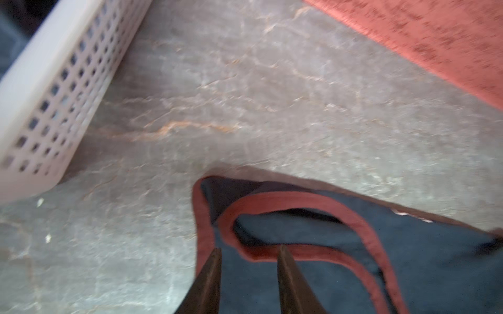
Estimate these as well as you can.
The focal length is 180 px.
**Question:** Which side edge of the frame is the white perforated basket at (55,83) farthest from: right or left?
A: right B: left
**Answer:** A

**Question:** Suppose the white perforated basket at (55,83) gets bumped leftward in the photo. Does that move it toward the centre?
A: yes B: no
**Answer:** B

